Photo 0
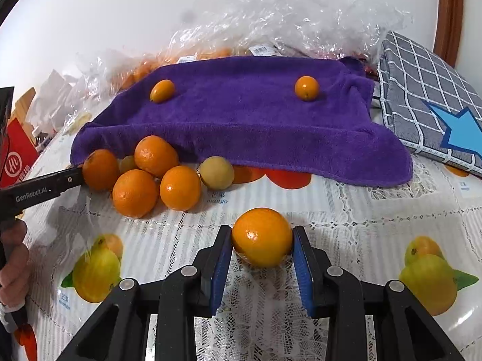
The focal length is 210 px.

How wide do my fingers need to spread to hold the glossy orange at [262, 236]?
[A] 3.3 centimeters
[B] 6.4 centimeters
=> [A] 3.3 centimeters
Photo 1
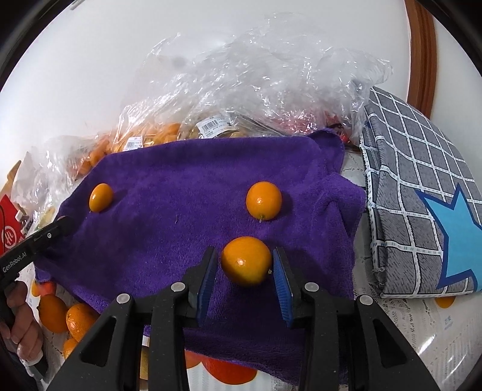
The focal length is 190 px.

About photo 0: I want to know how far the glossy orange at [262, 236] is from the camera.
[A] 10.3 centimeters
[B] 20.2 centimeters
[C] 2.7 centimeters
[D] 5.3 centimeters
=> [A] 10.3 centimeters
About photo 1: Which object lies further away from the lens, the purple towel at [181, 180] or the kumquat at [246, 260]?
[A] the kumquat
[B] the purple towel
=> [B] the purple towel
